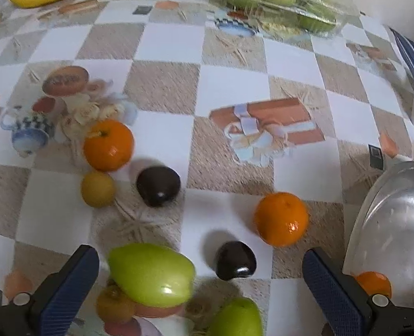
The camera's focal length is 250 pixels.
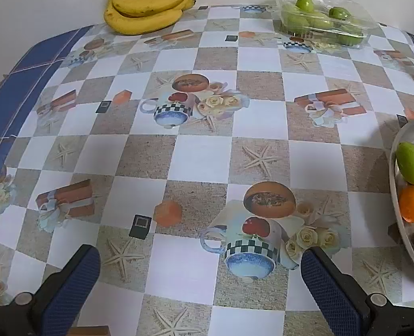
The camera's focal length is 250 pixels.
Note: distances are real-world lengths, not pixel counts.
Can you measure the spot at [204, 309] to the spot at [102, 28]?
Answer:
Around 0.62 m
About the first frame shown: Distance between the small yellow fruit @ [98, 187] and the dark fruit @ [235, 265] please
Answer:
Around 0.10 m
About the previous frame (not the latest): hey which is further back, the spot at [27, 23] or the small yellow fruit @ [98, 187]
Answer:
The spot at [27, 23]
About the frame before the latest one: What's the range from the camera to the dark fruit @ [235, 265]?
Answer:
Around 0.14 m
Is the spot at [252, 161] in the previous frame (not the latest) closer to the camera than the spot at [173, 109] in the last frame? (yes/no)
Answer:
Yes
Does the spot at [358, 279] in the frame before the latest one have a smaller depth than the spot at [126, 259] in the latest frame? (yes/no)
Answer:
Yes
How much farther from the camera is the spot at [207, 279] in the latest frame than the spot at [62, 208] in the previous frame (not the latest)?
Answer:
0.05 m
